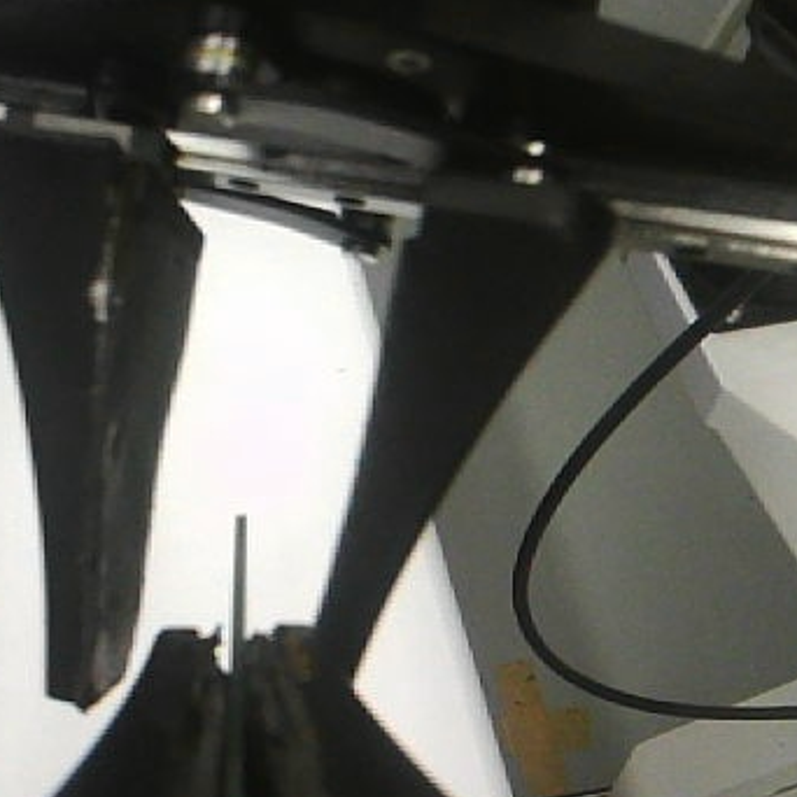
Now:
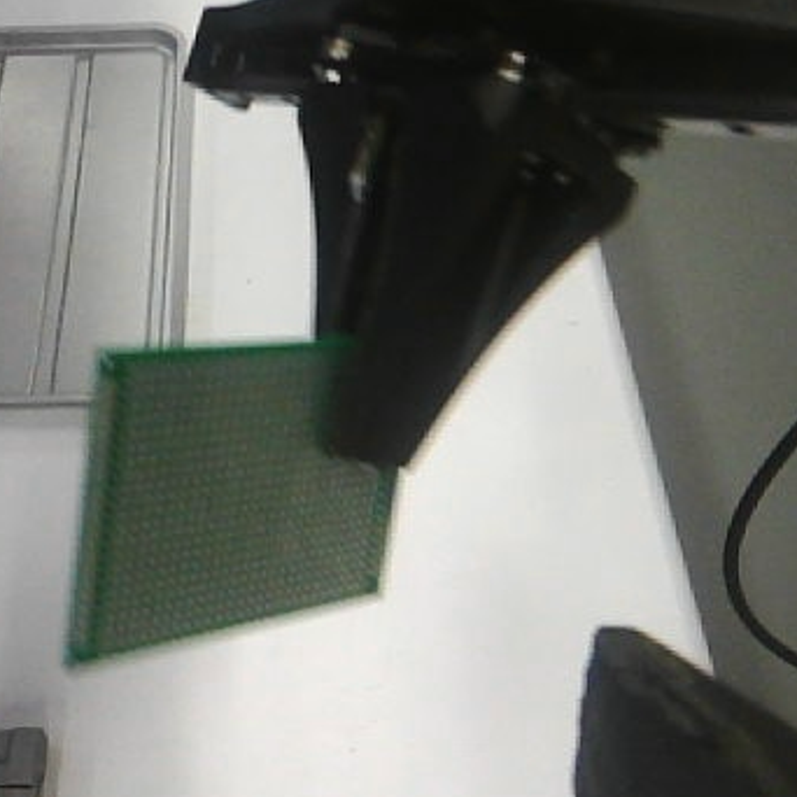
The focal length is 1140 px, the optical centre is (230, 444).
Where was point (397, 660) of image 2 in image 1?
hidden
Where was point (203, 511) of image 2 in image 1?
moved
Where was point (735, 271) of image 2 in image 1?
hidden
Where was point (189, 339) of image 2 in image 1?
out of view
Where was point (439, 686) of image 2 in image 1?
out of view
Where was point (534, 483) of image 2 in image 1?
[306, 558]
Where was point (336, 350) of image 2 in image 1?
moved
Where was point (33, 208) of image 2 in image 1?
out of view
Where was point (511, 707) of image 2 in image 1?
out of view
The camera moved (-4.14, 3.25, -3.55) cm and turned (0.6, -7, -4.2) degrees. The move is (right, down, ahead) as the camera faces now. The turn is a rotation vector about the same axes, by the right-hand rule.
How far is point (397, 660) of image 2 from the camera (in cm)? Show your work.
In image 1: hidden, so can't triangulate
Depth by eye ≈ 38.2 cm
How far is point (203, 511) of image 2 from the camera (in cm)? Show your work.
In image 1: it moved, so can't triangulate
Depth by eye ≈ 21.5 cm
